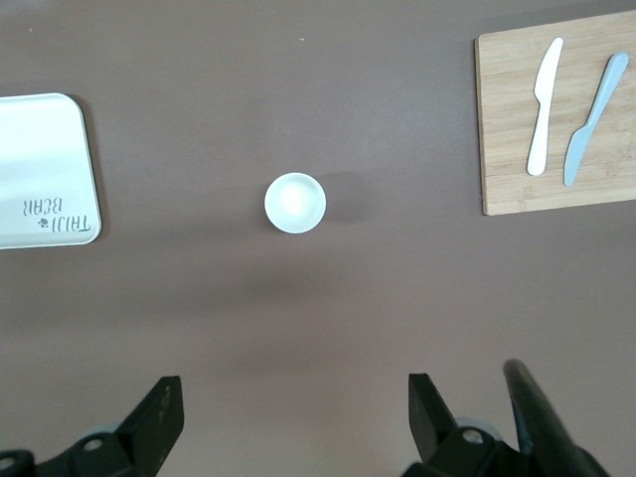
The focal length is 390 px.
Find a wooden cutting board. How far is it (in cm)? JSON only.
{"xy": [509, 59], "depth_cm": 49.6}
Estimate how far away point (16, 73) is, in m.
0.55
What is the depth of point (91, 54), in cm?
53.8
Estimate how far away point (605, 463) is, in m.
0.61
